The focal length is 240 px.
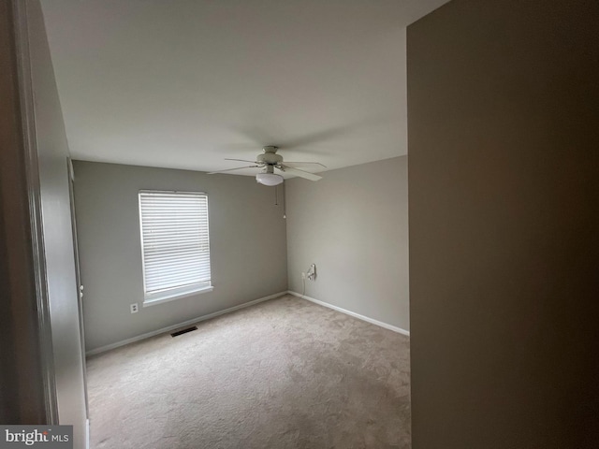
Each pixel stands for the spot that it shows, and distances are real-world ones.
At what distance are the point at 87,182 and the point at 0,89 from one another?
10.5ft

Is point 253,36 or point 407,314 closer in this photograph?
point 253,36

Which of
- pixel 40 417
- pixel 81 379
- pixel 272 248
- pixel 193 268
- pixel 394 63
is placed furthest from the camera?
pixel 272 248

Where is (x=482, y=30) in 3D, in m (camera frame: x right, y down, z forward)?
(0.62, -0.66, 0.81)

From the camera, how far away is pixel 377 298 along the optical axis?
138 inches

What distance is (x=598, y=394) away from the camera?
0.65m

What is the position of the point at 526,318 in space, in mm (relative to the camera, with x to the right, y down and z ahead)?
(720, 298, 753)

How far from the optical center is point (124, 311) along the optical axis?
3.09 metres

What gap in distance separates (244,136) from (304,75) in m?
1.03

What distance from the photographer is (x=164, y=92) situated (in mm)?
1409

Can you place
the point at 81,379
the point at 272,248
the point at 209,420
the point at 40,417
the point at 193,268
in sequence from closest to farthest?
the point at 40,417
the point at 81,379
the point at 209,420
the point at 193,268
the point at 272,248

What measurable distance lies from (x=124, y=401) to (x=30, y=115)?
266cm

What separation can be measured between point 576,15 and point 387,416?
8.11 feet

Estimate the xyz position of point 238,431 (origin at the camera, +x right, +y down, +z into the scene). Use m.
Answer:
(-0.46, 1.57, 1.80)

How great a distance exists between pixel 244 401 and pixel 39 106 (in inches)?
93.4

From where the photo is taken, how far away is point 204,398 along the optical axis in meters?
2.14

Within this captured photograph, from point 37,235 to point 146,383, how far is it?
2.67 m

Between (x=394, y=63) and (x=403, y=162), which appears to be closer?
(x=394, y=63)

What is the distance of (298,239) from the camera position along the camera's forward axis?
15.3 feet

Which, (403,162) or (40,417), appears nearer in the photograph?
(40,417)

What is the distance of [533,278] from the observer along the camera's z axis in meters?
0.74

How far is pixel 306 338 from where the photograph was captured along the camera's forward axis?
314cm

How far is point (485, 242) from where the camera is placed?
32.7 inches
